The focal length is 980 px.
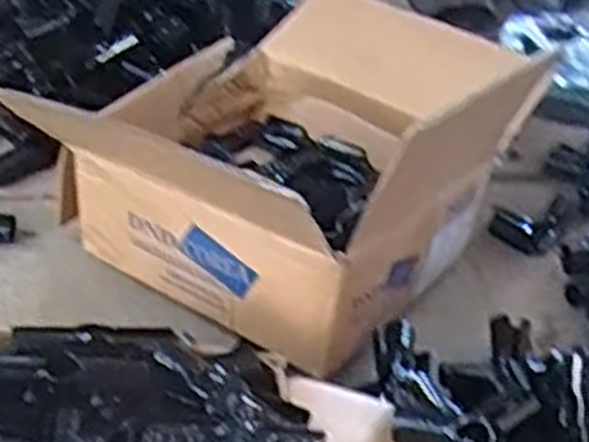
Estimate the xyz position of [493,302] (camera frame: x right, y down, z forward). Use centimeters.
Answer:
(21.2, 8.8, 105.8)

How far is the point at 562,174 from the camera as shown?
3.882ft

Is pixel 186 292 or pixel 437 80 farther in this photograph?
pixel 437 80

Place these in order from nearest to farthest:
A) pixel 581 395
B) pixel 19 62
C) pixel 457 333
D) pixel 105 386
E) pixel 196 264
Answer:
pixel 105 386
pixel 581 395
pixel 196 264
pixel 457 333
pixel 19 62

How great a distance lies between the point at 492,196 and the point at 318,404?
448 mm

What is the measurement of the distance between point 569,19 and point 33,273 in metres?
0.810

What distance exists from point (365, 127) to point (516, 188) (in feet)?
0.645

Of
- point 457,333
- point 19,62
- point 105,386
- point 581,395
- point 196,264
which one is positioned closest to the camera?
point 105,386

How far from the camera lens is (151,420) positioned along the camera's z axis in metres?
0.713

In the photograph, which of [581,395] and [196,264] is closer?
[581,395]

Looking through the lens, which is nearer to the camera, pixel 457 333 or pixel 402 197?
pixel 402 197

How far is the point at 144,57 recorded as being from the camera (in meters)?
1.172

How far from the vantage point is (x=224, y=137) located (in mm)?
1114

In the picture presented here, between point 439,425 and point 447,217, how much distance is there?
28.3 centimetres

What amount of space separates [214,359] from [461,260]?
395 mm

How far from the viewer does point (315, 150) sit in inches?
43.49

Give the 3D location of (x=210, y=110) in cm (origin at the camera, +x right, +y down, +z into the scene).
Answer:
(-9.7, -12.6, 113.3)

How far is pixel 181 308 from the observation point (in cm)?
98.1

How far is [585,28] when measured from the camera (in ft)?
4.516

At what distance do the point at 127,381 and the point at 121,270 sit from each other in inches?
12.34

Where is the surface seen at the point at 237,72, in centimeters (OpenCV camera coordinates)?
(-6.5, -16.8, 112.3)

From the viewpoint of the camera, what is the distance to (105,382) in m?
0.725

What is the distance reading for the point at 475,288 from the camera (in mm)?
1062
